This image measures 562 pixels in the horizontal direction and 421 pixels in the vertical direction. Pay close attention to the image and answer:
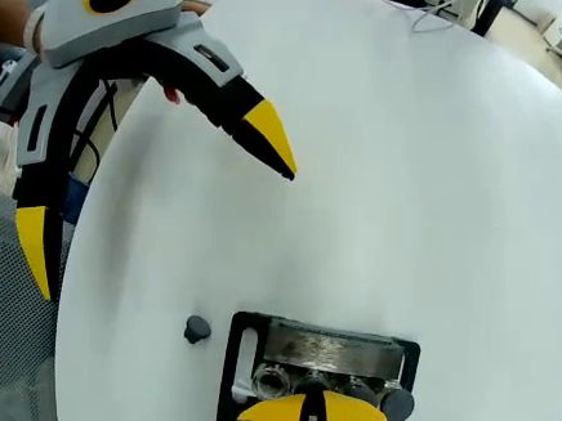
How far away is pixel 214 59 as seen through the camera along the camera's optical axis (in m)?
0.144

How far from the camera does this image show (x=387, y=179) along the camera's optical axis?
8.41 inches

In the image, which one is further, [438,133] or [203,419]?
[438,133]

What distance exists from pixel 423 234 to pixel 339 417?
6.49 inches

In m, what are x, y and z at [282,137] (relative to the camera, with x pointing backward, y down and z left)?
(-0.154, -0.043, -0.001)

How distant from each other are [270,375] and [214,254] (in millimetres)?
101

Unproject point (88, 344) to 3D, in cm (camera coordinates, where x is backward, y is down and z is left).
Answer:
(-17.6, 10.6, 17.6)

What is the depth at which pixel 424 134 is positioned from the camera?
23.1 cm

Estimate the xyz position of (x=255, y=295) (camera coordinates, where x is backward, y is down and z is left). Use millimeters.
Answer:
(-186, 60, 18)

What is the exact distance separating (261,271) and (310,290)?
3.8cm

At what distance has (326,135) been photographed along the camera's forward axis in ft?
0.758

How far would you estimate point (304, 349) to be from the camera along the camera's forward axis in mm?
131

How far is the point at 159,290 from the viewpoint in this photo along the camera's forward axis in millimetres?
190

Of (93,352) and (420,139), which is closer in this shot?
(93,352)

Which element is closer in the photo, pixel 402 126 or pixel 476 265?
pixel 476 265

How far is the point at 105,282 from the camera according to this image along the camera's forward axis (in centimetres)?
19.5

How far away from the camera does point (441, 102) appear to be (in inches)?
9.76

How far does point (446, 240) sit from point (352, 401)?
0.535 feet

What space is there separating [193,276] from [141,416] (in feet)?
0.427

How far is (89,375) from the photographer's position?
0.544ft

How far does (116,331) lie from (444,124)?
0.360m
